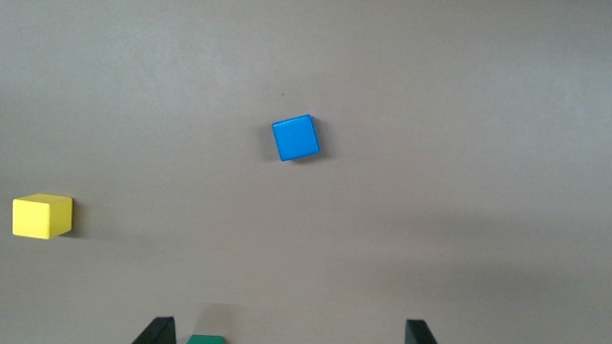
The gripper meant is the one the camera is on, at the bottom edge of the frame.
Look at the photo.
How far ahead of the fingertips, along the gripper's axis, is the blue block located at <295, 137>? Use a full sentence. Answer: The approach-axis offset between the TCP and the blue block located at <295, 137> is 33.7 centimeters.
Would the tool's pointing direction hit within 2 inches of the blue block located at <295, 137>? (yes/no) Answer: No.
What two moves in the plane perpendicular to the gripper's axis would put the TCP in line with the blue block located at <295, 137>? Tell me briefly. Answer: It's 1.8 centimeters left and 8.4 centimeters up.
